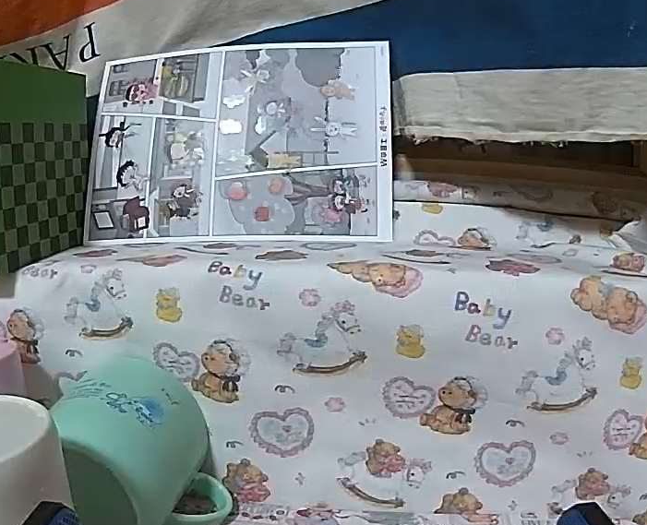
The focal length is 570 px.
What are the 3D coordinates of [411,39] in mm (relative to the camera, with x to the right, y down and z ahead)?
(63, -165, 391)

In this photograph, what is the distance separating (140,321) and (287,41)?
24.7cm

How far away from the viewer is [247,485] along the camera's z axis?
1.059 feet

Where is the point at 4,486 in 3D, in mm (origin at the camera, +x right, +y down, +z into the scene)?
(-102, 68, 149)

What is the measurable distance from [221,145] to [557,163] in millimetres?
255

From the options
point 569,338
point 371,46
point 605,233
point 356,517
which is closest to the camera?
point 569,338

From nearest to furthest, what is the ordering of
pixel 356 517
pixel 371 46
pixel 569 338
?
pixel 569 338 → pixel 356 517 → pixel 371 46

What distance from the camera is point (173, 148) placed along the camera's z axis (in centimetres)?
40.7

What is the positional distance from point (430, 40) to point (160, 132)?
208mm

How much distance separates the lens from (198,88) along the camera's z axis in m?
0.416

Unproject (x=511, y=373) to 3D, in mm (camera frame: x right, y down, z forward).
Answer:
(102, 58, 290)

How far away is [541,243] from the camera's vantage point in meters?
0.380

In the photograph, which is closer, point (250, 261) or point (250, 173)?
point (250, 261)

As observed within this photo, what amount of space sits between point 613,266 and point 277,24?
11.94 inches

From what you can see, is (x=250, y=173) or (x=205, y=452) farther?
(x=250, y=173)

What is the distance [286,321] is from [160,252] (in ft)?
0.363

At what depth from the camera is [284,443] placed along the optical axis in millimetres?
316

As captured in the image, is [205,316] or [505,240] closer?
[205,316]

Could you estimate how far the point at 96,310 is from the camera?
12.25 inches

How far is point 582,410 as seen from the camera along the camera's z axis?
0.950 feet

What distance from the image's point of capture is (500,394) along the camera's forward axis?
0.966 ft

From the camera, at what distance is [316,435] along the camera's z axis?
314mm

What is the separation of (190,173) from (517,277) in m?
0.240
